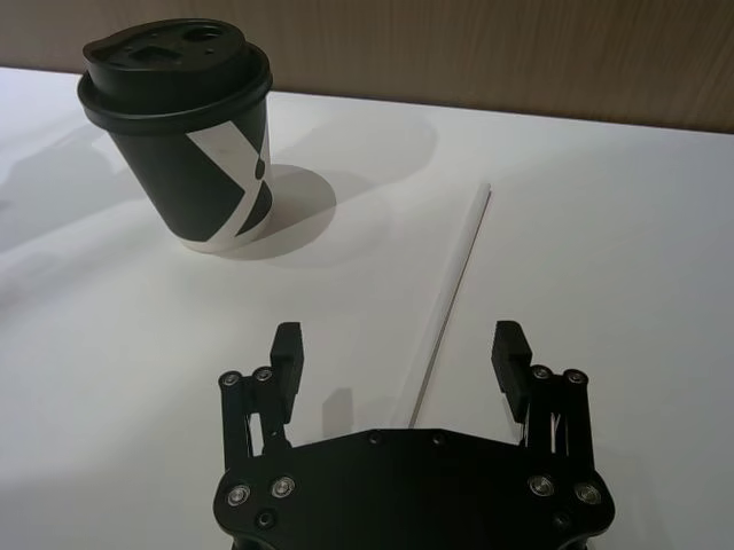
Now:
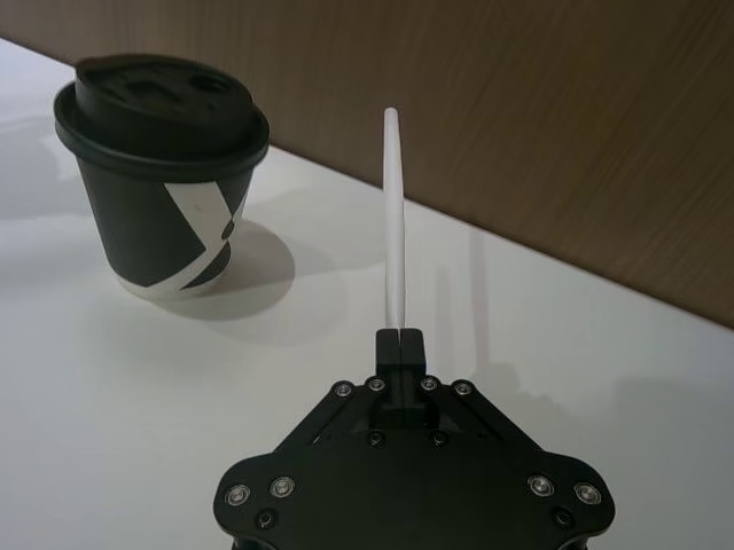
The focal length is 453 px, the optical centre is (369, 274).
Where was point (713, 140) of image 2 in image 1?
out of view
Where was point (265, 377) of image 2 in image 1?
[327, 295]
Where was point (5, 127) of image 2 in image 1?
[60, 143]
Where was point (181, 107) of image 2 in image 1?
[181, 59]
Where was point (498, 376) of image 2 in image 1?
[558, 250]
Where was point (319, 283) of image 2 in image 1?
[361, 204]
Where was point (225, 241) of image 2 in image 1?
[260, 180]
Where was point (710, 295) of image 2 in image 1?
out of view
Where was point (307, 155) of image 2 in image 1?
[325, 90]
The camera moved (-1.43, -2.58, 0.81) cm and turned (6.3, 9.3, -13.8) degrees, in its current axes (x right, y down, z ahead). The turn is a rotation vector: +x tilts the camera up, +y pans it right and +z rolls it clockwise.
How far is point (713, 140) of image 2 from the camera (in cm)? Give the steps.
In image 1: out of view, so can't triangulate
Depth by eye ≈ 30.0 cm
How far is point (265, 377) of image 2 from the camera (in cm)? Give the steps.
In image 1: (327, 295)
Lens distortion: small
Without the rotation = (327, 295) rotated by (-6.3, -9.3, 13.8) degrees = (241, 326)
Shift in y = 326 - 377 = -51 px
Pixels from centre = 326 - 274 = 52 px
Depth = (focal length * move down - pixels from centre * move ahead) / shift = (453 * (-2.58) - 52 * 0.81) / (-51) = (-1168.74 - 42.12) / (-51) = -1210.86 / (-51) = 23.7 cm
